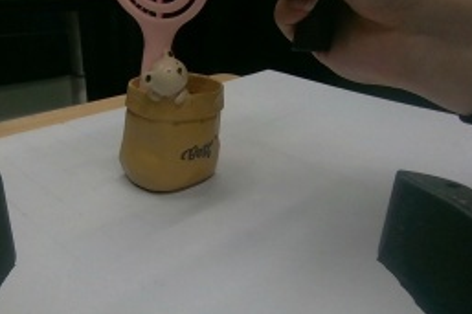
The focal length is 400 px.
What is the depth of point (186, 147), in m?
0.306
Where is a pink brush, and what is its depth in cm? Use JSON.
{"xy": [160, 11], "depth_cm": 27.6}
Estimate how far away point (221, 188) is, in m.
0.336
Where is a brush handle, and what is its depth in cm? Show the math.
Pixel: (314, 30)
Edge pixels: (306, 19), (334, 27)
Size in the image = sqrt((334 - 306)^2 + (27 - 19)^2) = 29 px
Real size: about 1.8 cm
Depth = focal length * real size / size in the image = 400 * 1.8 / 29 = 24.8 cm
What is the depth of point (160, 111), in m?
0.289
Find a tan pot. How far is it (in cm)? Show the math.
Pixel: (169, 151)
Edge pixels: (126, 128), (217, 136)
Size in the image = sqrt((217 - 126)^2 + (136 - 128)^2) = 91 px
Real size: about 7.3 cm
Depth = focal length * real size / size in the image = 400 * 7.3 / 91 = 32.1 cm
